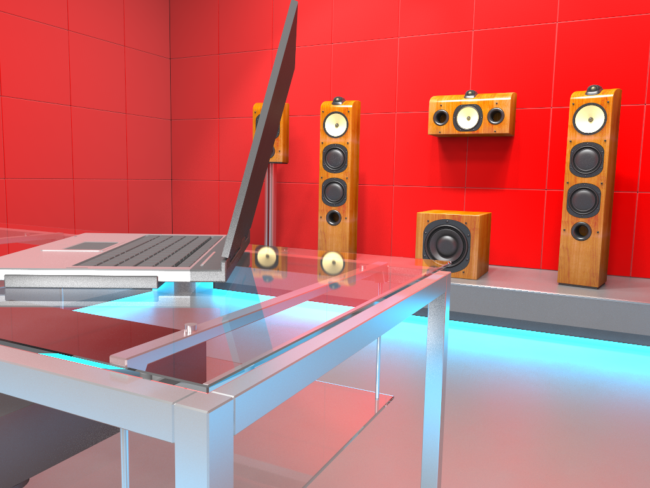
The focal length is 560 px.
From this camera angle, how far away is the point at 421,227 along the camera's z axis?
3.24m

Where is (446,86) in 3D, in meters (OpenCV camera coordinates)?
(0.80, -1.04, 3.70)

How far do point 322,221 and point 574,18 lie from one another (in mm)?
1928

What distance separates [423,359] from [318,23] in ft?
8.73

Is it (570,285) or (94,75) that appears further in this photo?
(94,75)

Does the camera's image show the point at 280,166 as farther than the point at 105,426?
Yes

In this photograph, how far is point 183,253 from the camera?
2.26 ft

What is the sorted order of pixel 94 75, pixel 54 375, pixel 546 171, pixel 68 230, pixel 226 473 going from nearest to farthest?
pixel 226 473 → pixel 54 375 → pixel 68 230 → pixel 546 171 → pixel 94 75

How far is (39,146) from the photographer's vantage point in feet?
12.1

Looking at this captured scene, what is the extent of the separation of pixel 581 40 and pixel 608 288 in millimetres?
1482

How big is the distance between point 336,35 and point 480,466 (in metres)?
3.23

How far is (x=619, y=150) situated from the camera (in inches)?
130

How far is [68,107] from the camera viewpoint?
152 inches

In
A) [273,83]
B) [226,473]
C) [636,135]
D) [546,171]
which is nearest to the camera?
[226,473]

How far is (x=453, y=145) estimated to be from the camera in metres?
3.72

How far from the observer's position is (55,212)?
12.5 ft

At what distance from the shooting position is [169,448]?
26.5 inches

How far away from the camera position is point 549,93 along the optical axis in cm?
343

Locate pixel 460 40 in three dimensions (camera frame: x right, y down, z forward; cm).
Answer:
(88, -131, 364)

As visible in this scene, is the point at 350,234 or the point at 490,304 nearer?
the point at 490,304

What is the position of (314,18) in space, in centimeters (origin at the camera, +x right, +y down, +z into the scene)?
(-8, -163, 408)

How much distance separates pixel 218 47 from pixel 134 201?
1.39 meters

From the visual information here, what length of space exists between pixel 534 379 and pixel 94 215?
322 cm
